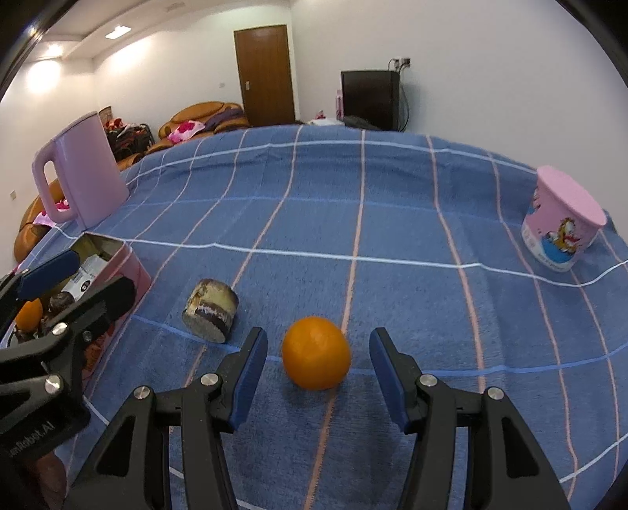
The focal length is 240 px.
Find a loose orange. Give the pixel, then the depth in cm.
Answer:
[316, 359], 10.8 cm

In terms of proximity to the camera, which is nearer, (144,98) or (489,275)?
(489,275)

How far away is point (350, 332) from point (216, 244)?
0.152 meters

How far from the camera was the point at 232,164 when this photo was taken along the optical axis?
0.307 meters

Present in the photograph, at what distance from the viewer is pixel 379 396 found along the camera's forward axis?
0.114 meters

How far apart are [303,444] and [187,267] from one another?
17.5cm

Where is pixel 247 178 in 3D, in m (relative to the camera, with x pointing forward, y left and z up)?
(0.297, 0.093, 0.123)

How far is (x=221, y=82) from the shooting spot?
279.0cm

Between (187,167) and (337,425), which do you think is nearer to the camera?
(337,425)

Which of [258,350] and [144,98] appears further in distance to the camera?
[144,98]

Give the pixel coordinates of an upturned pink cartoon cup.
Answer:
[561, 223]

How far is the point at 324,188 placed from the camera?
0.891 ft

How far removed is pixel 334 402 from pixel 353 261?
4.33 inches

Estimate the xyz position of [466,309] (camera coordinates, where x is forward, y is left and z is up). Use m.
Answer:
(0.143, -0.104, -0.027)

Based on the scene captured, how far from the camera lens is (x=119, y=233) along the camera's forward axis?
0.262 m

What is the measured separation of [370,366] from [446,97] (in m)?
1.371

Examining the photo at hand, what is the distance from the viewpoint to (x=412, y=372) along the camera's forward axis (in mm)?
78

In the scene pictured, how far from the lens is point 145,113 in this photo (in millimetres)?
2570

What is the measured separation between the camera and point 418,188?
254mm
